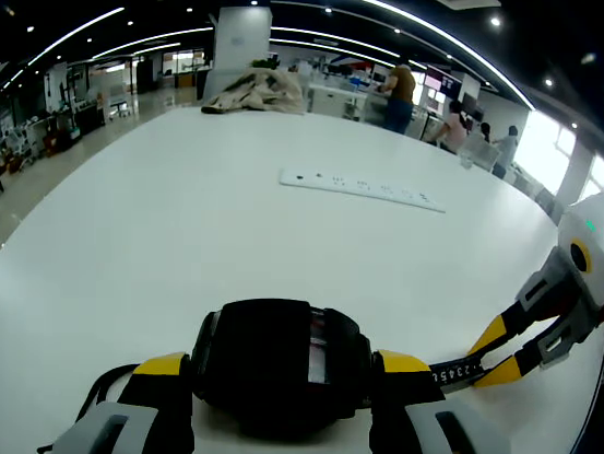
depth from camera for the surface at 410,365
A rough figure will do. The surface at 410,365 appears at a camera distance of 8 centimetres.
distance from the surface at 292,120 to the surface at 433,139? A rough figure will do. A straight line from the surface at 292,120 to the surface at 433,139 would be 281 centimetres long.
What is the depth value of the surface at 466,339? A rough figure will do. Looking through the camera, the surface at 466,339 is about 17 centimetres away.
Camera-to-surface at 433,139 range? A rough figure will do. The depth of the surface at 433,139 is 263 centimetres.
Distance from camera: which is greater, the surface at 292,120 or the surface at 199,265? Between the surface at 292,120 and the surface at 199,265, the more distant from the lens is the surface at 292,120.
